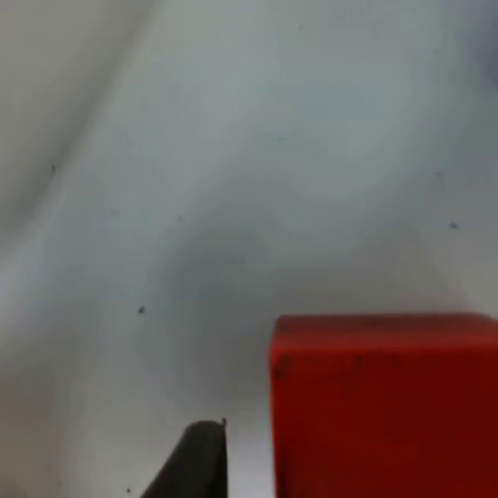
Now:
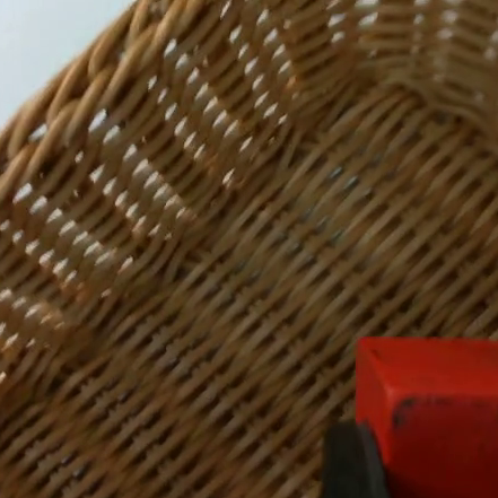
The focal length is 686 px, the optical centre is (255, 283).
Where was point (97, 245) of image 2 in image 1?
out of view
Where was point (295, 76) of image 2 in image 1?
out of view
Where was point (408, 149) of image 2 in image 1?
out of view
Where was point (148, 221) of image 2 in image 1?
out of view
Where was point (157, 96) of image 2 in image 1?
out of view
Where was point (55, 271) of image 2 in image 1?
out of view
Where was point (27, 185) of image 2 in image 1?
out of view
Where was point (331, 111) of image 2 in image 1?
out of view
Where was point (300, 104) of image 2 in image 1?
out of view
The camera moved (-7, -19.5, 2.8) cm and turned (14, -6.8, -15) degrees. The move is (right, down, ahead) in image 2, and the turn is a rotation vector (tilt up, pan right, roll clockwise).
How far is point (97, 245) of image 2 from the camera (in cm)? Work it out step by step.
Match in image 1: out of view, so can't triangulate
Depth by eye ~ 18.7 cm
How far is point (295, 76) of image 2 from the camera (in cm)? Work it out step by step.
Match in image 1: out of view, so can't triangulate
Depth by eye ~ 19.4 cm
